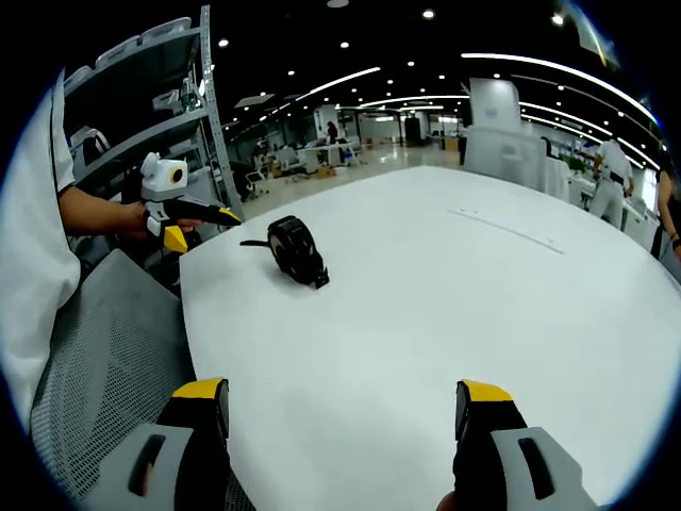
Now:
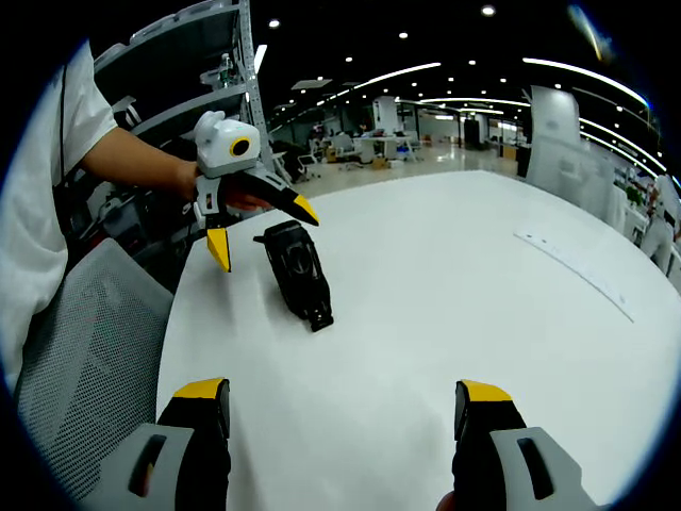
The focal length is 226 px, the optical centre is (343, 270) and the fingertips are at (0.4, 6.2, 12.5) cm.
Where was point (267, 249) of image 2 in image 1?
[273, 237]
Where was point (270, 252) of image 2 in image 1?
[278, 237]
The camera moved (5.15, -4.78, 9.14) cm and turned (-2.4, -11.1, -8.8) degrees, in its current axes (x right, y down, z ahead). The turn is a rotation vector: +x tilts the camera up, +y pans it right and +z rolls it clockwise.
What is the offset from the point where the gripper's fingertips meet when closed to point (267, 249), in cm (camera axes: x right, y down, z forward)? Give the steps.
Match in image 1: (273, 237)
Lens distortion: small
Corrected for the turn = (273, 237) rotated by (2.4, 11.1, 8.8) degrees = (325, 222)
Parallax in x = 325 - 267 = 58 px
Pixels from centre = 325 - 343 = -18 px
Depth = (focal length * move right - pixels from centre * move ahead) / parallax = (226 * 5.15 - (-18) * 9.14) / 58 = (1163.9 - (-164.52)) / 58 = 1328.42 / 58 = 22.9 cm
Right of the camera: about -8.1 cm
Down from the camera: about -2.2 cm
From the fingertips = (right, down, depth) - fingertips = (-8.1, -2.2, 22.9) - (0.4, 6.2, 12.5) = (-8.5, -8.4, 10.4) cm
Would closing now pinch that exact spot? no
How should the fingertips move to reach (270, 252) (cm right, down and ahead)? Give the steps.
Match in image 1: (278, 237)
Lens distortion: small
Corrected for the turn = (278, 237) rotated by (2.4, 11.1, 8.8) degrees = (329, 223)
Parallax in x = 329 - 270 = 59 px
Pixels from centre = 329 - 343 = -14 px
Depth = (focal length * move right - pixels from centre * move ahead) / parallax = (226 * 5.15 - (-14) * 9.14) / 59 = (1163.9 - (-127.96)) / 59 = 1291.86 / 59 = 21.9 cm
Right of the camera: about -7.4 cm
Down from the camera: about -1.8 cm
From the fingertips = (right, down, depth) - fingertips = (-7.4, -1.8, 21.9) - (0.4, 6.2, 12.5) = (-7.8, -8.0, 9.4) cm
Would closing now pinch that exact spot? no
